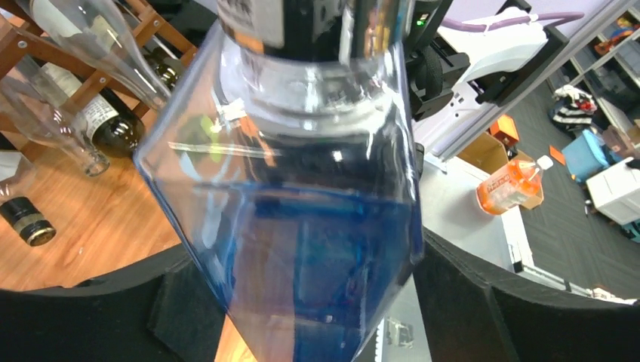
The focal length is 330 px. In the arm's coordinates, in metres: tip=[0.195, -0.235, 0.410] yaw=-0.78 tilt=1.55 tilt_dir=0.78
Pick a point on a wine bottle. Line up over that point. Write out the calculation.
Wine bottle: pixel (20, 214)
Where the gripper would land: below the image
Offset right in the image: about -0.254 m
Offset up in the image: about 0.119 m
Image right, in the arm's axes = (cos(yaw), sin(yaw)) = (cos(-0.78), sin(-0.78)) = (0.711, -0.703)
Image up, in the arm's axes = (-sin(yaw), cos(yaw)) = (0.703, 0.711)
Move = offset right * image right + offset up * image up = -0.254 * (0.711, -0.703) + 0.119 * (0.703, 0.711) = (-0.097, 0.263) m
New position = tip + move = (0.195, -0.235) + (-0.097, 0.263) = (0.098, 0.028) m
Distance to move = sqrt((-0.097)^2 + 0.263^2) = 0.280 m
Lined up before moving (within 0.02 m)? 0.280 >= 0.02, so no
